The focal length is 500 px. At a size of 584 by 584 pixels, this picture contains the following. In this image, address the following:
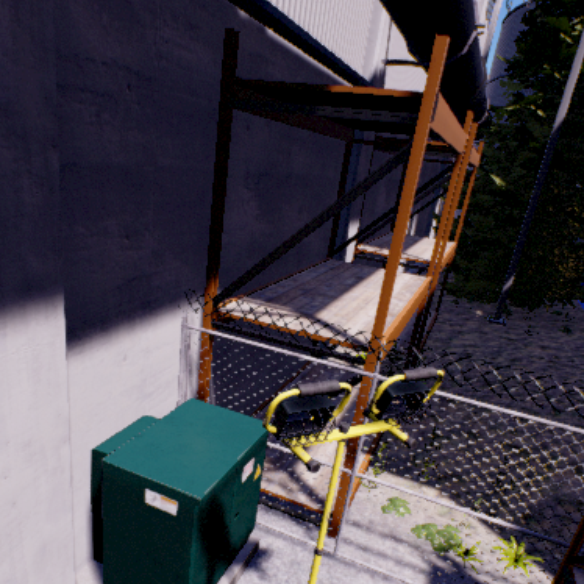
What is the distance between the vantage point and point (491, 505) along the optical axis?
20.9 ft

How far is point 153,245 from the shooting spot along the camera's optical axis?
4.36 metres

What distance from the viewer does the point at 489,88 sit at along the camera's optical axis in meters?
30.3

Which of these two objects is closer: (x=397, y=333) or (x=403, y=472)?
(x=397, y=333)

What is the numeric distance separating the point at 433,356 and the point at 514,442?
12.4 ft

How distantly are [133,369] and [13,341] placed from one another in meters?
1.62

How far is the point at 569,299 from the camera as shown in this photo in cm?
1739

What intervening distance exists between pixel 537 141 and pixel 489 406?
14956mm

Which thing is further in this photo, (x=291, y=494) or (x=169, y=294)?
(x=291, y=494)

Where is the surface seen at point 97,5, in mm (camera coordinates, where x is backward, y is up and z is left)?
(-3367, 1757, 1231)

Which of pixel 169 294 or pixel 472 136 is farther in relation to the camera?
pixel 472 136

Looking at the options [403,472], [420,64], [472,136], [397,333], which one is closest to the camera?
[397,333]

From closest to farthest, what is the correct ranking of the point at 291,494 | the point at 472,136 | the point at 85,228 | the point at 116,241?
the point at 85,228 → the point at 116,241 → the point at 291,494 → the point at 472,136

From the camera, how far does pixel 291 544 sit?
508 cm

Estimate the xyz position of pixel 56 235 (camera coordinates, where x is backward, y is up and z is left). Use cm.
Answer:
(-303, 33, 143)

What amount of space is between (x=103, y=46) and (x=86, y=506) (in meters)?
3.55

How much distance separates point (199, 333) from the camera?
17.8 ft

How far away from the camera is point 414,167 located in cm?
438

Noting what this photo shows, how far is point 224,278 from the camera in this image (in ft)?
18.9

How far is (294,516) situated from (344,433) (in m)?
3.02

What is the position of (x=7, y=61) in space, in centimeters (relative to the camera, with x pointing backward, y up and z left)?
(-258, 111, 141)

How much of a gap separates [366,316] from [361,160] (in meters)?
4.45

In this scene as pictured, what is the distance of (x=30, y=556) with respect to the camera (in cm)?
321
